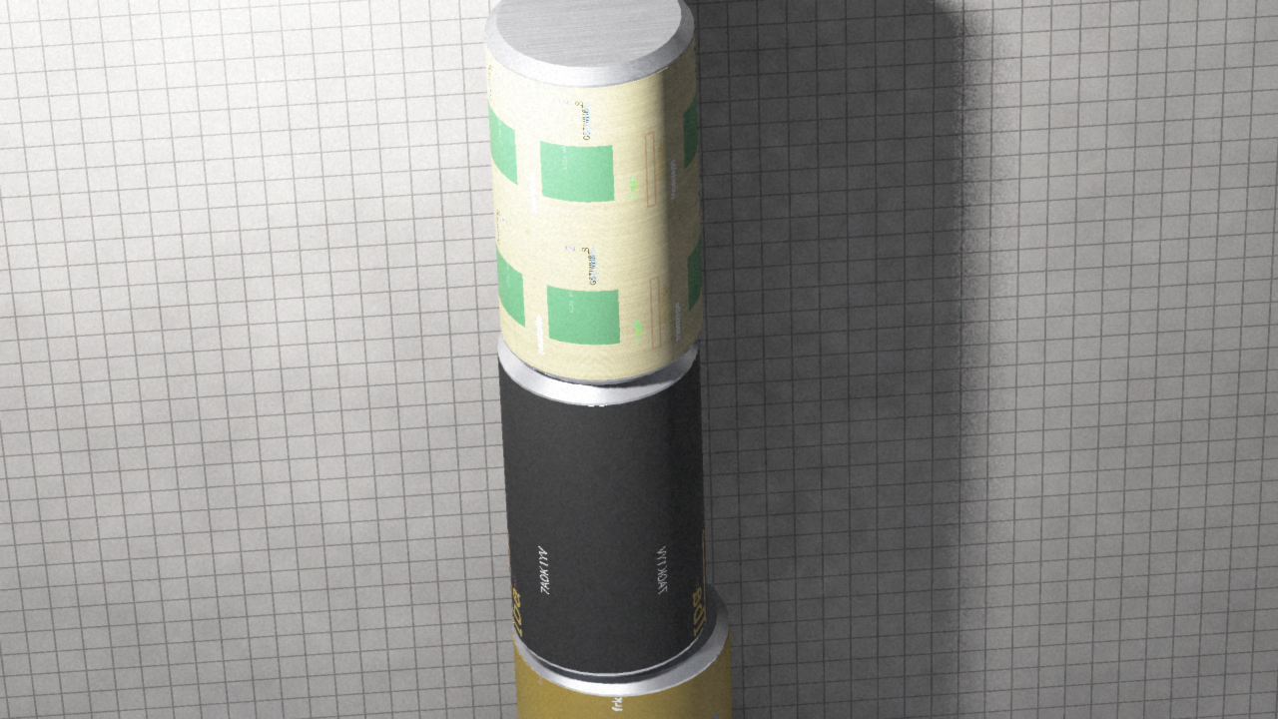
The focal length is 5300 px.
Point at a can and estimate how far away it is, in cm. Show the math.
Pixel: (595, 185)
Edges: (493, 194), (698, 188)
Size in the image = sqrt((698 - 493)^2 + (194 - 188)^2) = 205 px
Actual size ≈ 6.5 cm
Distance from the camera = focal length * actual size / size in the image = 5300 * 6.5 / 205 = 168.0 cm
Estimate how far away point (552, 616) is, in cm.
176.8
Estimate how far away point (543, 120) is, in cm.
164.8
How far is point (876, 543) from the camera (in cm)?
188.4
